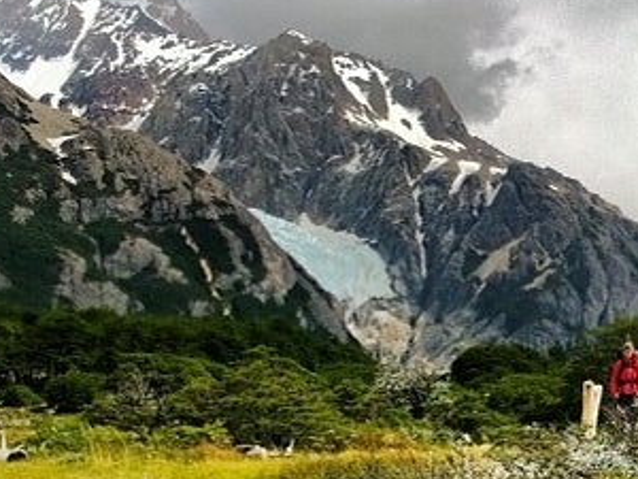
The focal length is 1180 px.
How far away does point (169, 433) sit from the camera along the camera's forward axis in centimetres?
3962

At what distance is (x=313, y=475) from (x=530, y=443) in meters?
4.63

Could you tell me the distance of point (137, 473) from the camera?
1111 inches

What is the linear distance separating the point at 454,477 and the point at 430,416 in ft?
174

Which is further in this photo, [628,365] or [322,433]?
[322,433]

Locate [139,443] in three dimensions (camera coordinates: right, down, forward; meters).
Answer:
(-5.78, 6.57, 38.17)

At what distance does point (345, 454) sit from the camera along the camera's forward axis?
32647 mm

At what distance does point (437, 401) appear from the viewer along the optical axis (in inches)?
2908

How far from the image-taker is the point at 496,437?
29.1m

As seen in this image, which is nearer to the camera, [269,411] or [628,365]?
[628,365]

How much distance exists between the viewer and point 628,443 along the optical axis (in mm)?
19403

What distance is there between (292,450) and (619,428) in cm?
1908

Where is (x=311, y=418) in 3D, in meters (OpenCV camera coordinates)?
(-0.26, 6.36, 42.08)

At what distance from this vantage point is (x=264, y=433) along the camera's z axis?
138ft

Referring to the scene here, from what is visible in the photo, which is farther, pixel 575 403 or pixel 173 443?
pixel 575 403

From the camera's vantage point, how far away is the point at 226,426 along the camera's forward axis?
4427 cm

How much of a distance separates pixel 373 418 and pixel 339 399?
9.33 metres

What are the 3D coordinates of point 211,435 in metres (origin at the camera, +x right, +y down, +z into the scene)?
(-3.50, 6.39, 38.65)

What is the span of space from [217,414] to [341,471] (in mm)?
25181

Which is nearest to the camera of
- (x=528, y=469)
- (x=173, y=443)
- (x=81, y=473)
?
(x=528, y=469)

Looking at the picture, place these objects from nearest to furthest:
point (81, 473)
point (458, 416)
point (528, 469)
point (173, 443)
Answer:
point (528, 469) < point (81, 473) < point (173, 443) < point (458, 416)

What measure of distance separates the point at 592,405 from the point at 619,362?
460 cm

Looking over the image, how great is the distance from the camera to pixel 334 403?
2528 inches
